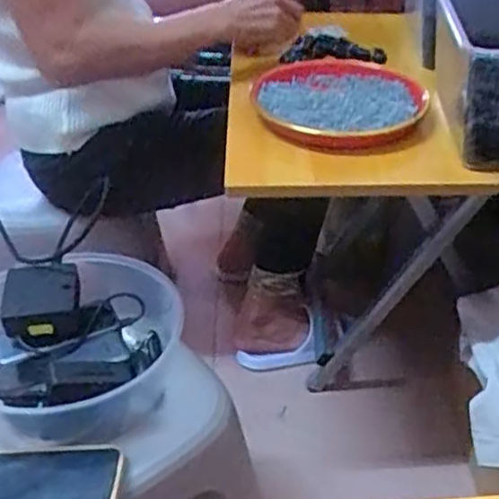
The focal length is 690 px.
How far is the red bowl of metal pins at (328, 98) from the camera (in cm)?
89.5
